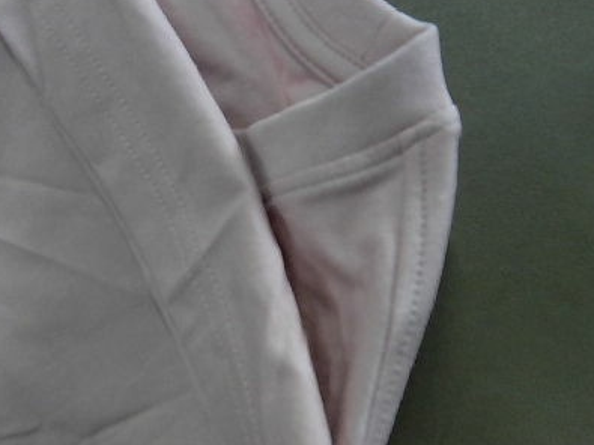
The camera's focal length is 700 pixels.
Q1. How far apart are the surface at [191, 421] and the surface at [200, 250] in real space, point to point? Report lengths in cm. Digits only.
A1. 5.0

Q2. How far into the scene is the surface at [576, 23], counting from the camera? Report lengths in cm. Digits only.
A2. 19.6

Q3. Estimate the camera's range to the surface at [281, 74]. Report lengths in cm. Digits only.
A3. 20.0

Q4. Depth of the surface at [72, 370] from the viewer? Report lengths in cm. Digits only.
A4. 19.8

Q5. How far back from the lens is the surface at [287, 236]? Report lengths in cm. Digits only.
A5. 19.1

Q6. What is the Euclidean distance between the surface at [576, 23] and the surface at [287, 236]? Report lengths in cm. Digits only.
A6. 9.7

Q7. How far is the surface at [200, 250] from me, looking through this camera? Report lengths in cm. Digits only.
A7. 19.1

